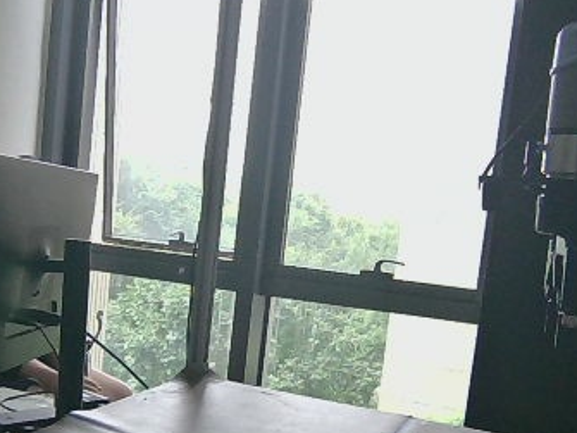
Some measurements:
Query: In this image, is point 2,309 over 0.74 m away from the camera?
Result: yes
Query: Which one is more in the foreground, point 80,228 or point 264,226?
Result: point 80,228
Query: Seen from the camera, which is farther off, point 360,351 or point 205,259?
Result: point 360,351
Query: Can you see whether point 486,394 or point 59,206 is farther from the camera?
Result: point 486,394
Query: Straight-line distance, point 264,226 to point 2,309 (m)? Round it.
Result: 1.7
